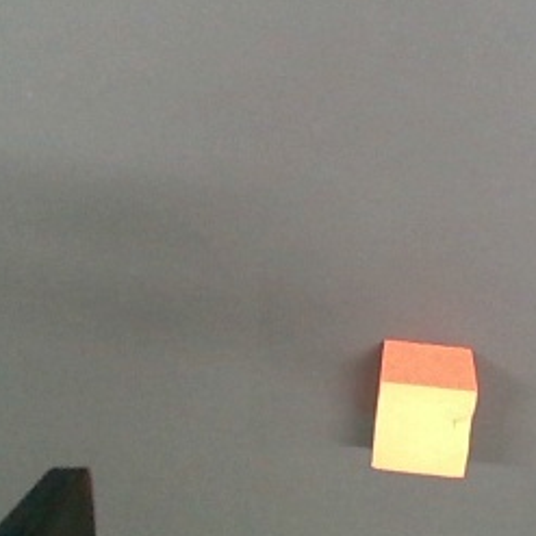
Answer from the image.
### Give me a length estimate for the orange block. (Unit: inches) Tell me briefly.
Roughly 3.3 inches.

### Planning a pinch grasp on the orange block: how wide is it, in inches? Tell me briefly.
Maybe 2.3 inches.

